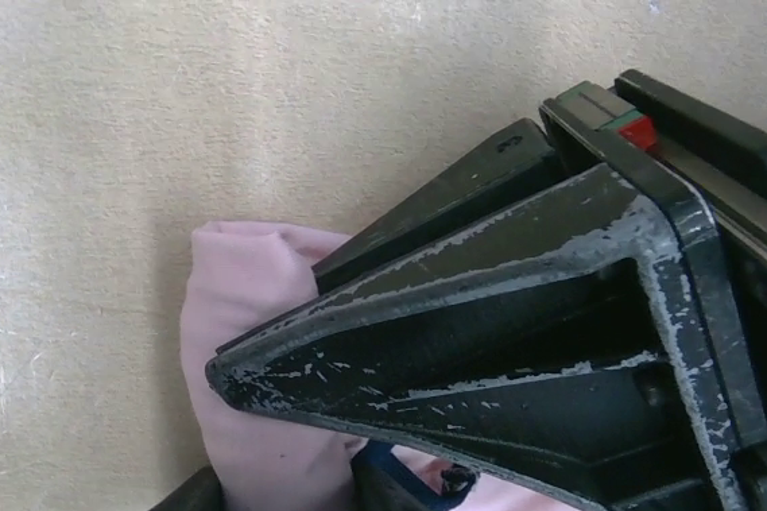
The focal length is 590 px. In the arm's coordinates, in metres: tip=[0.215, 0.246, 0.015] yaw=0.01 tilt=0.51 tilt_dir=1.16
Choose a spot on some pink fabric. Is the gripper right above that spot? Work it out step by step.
Pink fabric: at (281, 461)
Going straight down, the gripper lands at: (288, 475)
Gap right in the image: about -0.006 m
Gap up in the image: about 0.013 m
Image right, in the arm's axes = (cos(yaw), sin(yaw)) = (cos(0.01), sin(0.01)) = (1.000, 0.010)
Image up, in the arm's axes = (-sin(yaw), cos(yaw)) = (-0.010, 1.000)
Move = gap right * image right + gap up * image up = -0.006 * (1.000, 0.010) + 0.013 * (-0.010, 1.000) = (-0.006, 0.013) m
Target = tip + move = (0.215, 0.246) + (-0.006, 0.013) = (0.209, 0.259) m
Distance to move = sqrt((-0.006)^2 + 0.013^2) = 0.014 m
Lined up (within 0.02 m)? 0.014 < 0.02, so yes
